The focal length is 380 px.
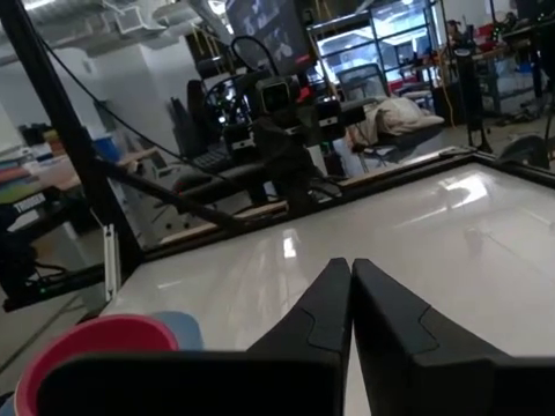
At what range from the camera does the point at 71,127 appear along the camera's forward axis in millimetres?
690

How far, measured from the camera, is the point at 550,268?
0.359 metres

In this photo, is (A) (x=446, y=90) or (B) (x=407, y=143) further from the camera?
(A) (x=446, y=90)

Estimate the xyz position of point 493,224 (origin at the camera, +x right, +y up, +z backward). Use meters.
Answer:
(0.289, -0.023, -0.476)

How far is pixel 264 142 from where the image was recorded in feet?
1.846

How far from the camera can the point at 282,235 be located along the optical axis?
0.691m

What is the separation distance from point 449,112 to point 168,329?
359.5 centimetres

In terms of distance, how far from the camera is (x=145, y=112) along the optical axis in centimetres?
448.0

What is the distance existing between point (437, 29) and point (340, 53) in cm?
106.4

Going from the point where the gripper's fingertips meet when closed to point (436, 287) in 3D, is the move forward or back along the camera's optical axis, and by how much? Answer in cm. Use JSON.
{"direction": "forward", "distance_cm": 28.9}

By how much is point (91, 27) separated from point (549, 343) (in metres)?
4.996

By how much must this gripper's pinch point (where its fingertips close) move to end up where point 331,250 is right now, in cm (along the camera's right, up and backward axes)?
(6.2, -4.6, -46.0)

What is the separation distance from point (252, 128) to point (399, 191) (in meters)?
0.319

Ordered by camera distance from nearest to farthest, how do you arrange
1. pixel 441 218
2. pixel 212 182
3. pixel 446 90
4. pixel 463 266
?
pixel 463 266
pixel 441 218
pixel 212 182
pixel 446 90

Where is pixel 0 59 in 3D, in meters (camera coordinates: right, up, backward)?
(-2.606, 1.403, -3.765)

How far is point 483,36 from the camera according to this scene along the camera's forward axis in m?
3.546

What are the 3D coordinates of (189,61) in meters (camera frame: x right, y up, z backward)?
(-1.045, 1.742, -4.569)

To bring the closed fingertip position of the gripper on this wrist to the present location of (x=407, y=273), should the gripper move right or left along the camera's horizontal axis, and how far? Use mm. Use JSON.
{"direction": "right", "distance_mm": 138}

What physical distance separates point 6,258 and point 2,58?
13.032ft

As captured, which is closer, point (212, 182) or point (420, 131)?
point (212, 182)

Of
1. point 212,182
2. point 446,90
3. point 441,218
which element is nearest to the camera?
point 441,218

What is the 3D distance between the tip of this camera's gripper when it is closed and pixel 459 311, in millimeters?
301

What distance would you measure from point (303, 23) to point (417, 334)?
1.130 m

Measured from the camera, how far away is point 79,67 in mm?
4367

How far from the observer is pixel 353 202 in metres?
0.736

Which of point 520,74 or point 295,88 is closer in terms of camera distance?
point 295,88

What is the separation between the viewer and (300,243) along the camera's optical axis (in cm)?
63.1
